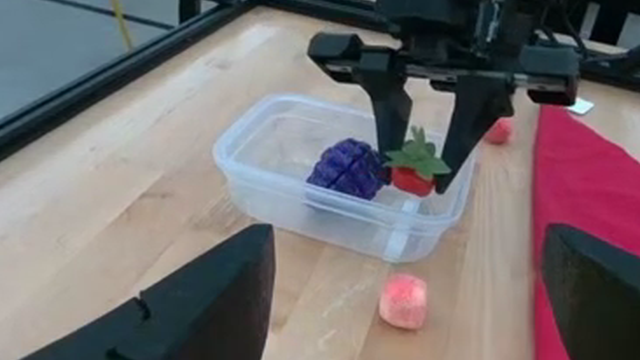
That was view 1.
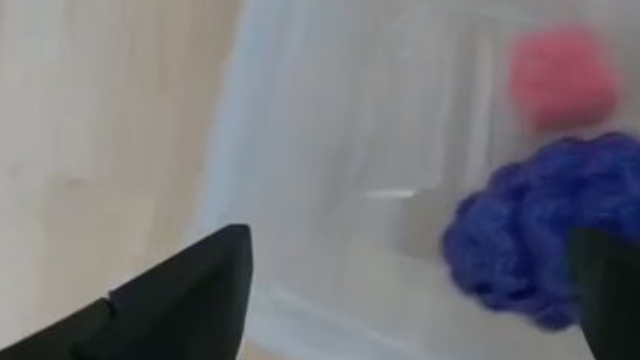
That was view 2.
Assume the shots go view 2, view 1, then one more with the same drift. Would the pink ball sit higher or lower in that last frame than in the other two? lower
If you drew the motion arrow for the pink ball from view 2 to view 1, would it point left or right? left
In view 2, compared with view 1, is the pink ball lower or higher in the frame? higher
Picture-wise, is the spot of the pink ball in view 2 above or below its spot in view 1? above
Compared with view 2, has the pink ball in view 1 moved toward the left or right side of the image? left
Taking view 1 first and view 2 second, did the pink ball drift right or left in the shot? right
